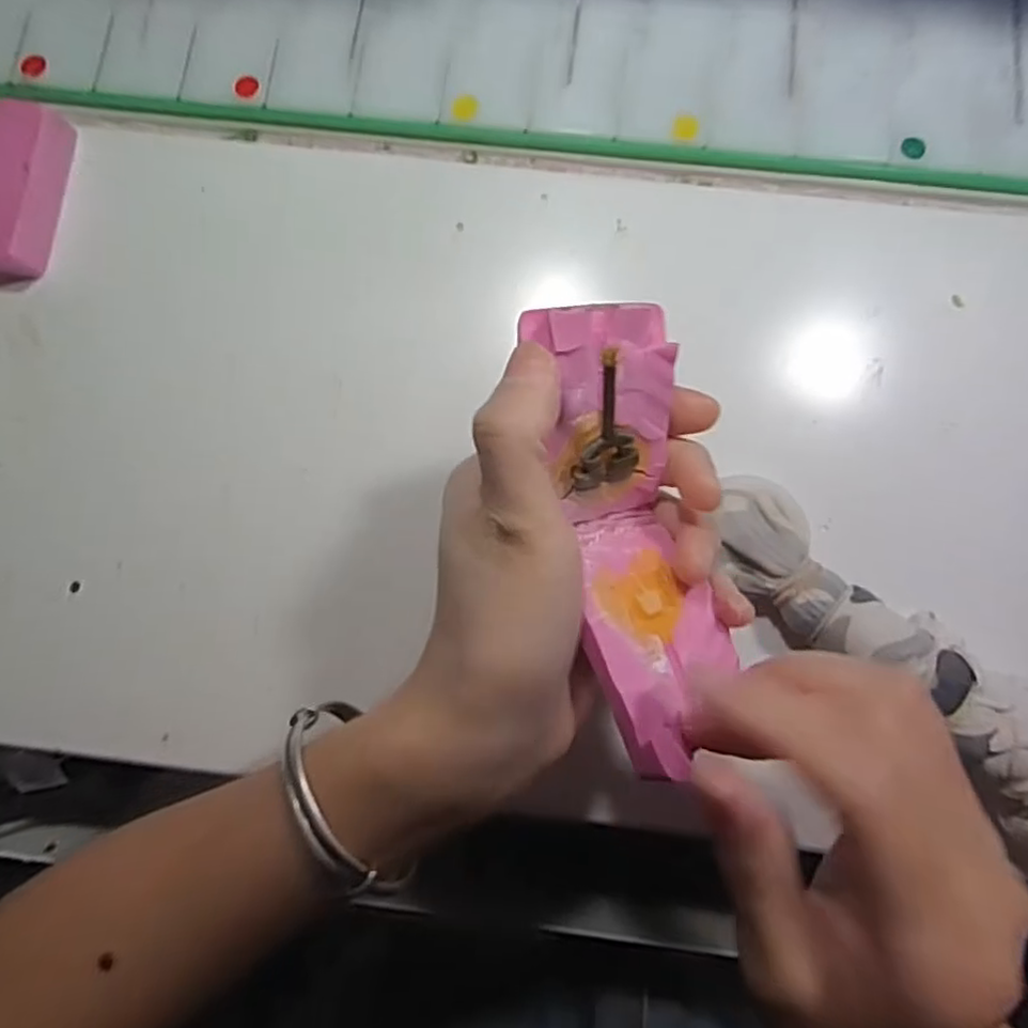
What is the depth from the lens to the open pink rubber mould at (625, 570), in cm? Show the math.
Opposite edges: (581, 305), (685, 782)
True size across the line of sight ~ 13.8 cm
Size in the image = sqrt((685 - 581)**2 + (782 - 305)**2) = 488 px
Focal length ~ 710 px
Depth = focal length * true size / size in the image = 710 * 13.8 / 488 = 20.1 cm
